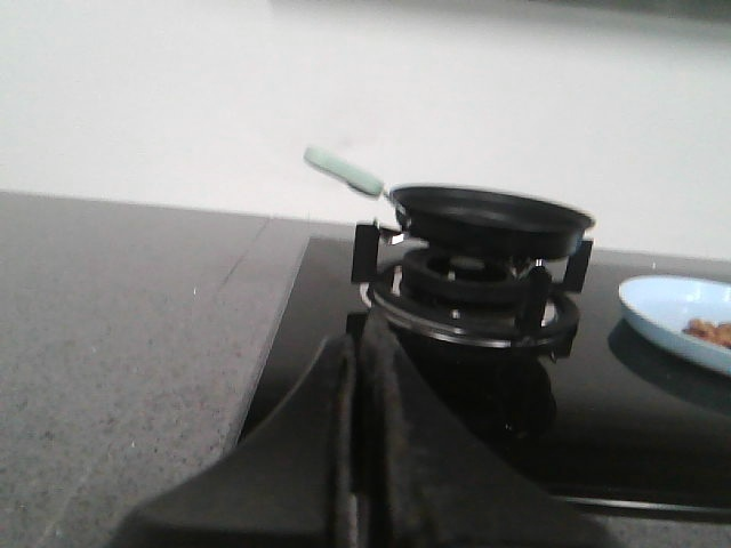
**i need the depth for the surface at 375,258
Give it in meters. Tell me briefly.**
From the lens, the surface at 375,258 is about 0.453 meters away.

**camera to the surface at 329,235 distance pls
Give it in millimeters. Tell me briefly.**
The range from the camera to the surface at 329,235 is 672 millimeters.

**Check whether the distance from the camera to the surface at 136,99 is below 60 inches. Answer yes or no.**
yes

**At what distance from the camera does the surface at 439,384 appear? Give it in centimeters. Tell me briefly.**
The z-distance from the camera to the surface at 439,384 is 34.4 centimeters.

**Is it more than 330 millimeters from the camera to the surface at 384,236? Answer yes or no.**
yes

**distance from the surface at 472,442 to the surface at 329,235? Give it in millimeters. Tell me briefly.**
As the crow flies, the surface at 472,442 to the surface at 329,235 is 604 millimeters.

